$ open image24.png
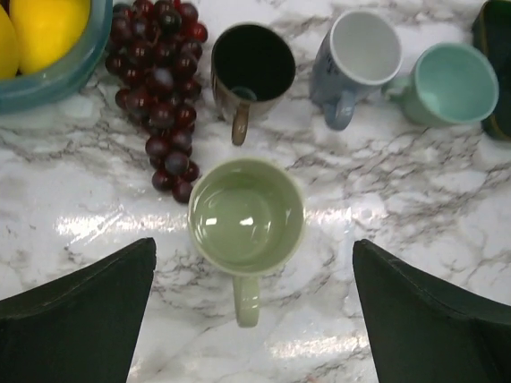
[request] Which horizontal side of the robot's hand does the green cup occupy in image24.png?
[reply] right
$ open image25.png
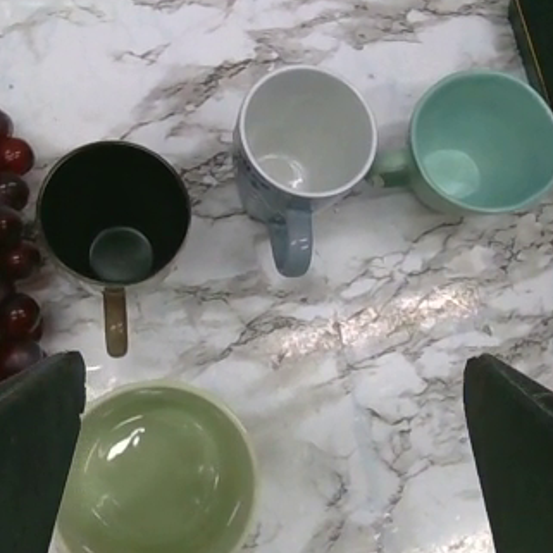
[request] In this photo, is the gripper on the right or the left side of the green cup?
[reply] left
